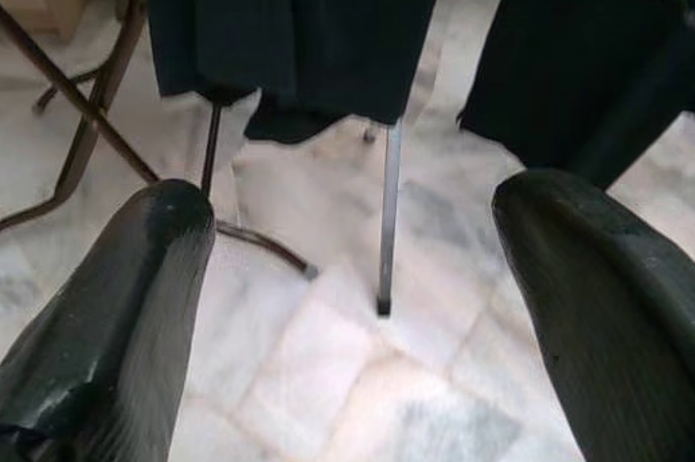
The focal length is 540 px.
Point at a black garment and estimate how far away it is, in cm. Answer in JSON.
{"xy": [301, 14], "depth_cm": 31.9}
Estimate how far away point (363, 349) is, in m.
0.893
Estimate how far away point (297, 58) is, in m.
0.343
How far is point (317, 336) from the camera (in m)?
0.906
